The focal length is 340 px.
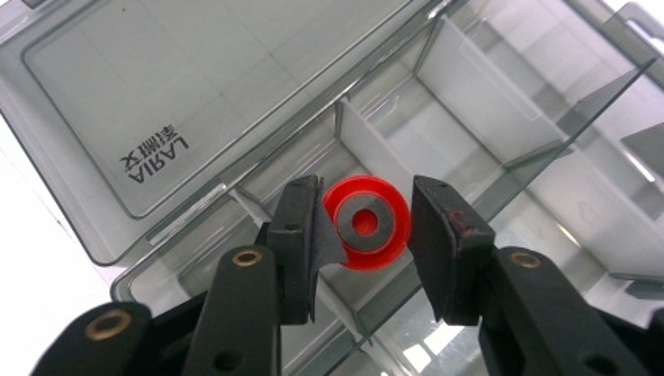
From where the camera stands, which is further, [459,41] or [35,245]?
[35,245]

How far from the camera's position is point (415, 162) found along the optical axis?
15.5 centimetres

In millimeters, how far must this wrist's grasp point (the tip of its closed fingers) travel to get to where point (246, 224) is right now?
60

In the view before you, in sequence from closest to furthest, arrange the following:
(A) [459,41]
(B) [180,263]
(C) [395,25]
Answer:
(A) [459,41] → (B) [180,263] → (C) [395,25]

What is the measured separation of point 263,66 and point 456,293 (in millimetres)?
136

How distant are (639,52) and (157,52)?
0.659 ft

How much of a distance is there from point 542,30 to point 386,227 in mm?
146

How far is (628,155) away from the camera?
15.7cm

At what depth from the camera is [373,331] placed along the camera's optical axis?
0.104m

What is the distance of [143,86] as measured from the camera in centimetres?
15.8

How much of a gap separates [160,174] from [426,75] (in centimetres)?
12.8

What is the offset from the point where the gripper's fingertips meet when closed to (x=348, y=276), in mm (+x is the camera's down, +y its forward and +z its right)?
(30, 33, -3)

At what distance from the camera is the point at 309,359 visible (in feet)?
0.461

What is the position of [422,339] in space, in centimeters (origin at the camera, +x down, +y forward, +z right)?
(6.3, 14.3, 3.8)

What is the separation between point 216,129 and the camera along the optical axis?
0.512 ft

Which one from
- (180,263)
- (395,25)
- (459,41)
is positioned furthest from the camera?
(395,25)

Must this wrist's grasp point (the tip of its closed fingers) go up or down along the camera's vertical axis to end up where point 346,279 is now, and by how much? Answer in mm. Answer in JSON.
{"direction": "down", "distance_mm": 32}

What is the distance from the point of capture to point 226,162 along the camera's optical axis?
6.04 inches

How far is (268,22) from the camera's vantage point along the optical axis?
0.541 feet

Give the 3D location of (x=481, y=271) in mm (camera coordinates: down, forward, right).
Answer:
(15, 63, 28)

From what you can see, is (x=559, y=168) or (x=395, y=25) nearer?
(x=559, y=168)

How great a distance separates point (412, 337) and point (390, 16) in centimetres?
15.0

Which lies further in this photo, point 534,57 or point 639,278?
point 534,57

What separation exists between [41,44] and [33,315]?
12.4cm

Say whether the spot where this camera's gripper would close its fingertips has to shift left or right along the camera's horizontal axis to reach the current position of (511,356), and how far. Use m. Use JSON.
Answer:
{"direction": "right", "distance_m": 0.019}

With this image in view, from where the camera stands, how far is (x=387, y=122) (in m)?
0.157

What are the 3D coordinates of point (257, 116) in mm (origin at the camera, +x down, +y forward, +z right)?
(-33, 157, -35)
